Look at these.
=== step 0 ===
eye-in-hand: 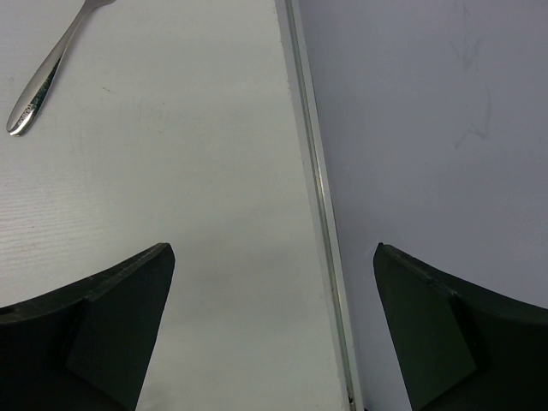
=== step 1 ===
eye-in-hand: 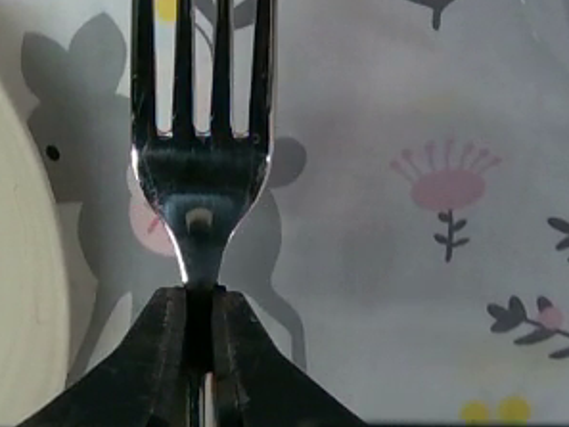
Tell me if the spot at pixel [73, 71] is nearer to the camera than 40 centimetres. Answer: Yes.
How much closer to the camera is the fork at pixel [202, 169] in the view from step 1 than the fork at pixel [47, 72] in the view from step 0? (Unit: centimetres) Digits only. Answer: 13.1
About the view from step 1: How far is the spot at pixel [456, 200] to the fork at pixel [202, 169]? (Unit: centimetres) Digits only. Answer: 7.3
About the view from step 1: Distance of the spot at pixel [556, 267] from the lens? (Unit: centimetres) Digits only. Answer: 18.7
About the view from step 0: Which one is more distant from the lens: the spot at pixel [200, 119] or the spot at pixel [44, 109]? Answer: spot at pixel [200, 119]
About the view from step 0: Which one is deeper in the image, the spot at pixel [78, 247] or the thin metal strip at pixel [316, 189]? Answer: thin metal strip at pixel [316, 189]
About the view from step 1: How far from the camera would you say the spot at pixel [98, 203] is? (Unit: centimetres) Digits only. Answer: 18.4
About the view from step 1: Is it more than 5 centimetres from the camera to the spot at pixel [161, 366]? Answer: Yes.
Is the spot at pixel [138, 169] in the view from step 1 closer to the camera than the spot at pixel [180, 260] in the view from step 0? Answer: Yes.
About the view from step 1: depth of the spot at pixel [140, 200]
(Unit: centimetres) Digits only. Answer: 18.3
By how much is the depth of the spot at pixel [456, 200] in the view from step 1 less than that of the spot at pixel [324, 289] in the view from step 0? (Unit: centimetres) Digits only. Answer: 17.7
